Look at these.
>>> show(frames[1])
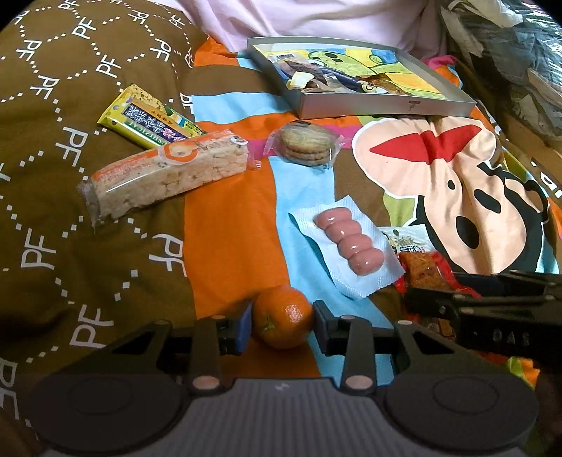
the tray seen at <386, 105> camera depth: 27.9 cm
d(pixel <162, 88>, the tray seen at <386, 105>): 26.5 cm
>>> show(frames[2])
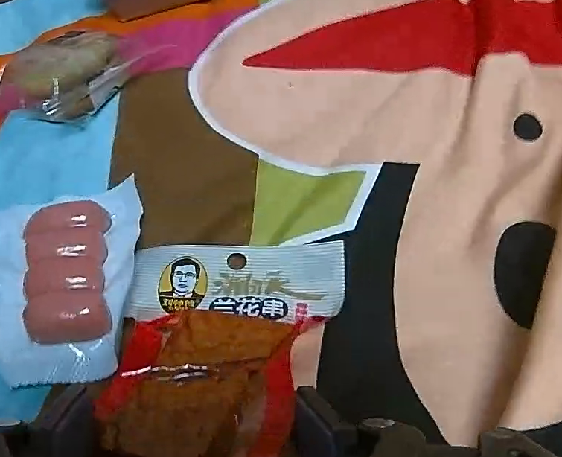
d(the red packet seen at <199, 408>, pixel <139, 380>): 1.8 cm
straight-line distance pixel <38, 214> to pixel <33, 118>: 5.3 cm
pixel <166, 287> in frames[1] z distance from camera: 13.8 cm
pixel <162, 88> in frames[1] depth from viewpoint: 21.4 cm
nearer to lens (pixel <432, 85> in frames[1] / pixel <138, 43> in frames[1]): Pixel <138, 43> in frames[1]
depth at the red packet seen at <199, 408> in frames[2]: 13.2 cm
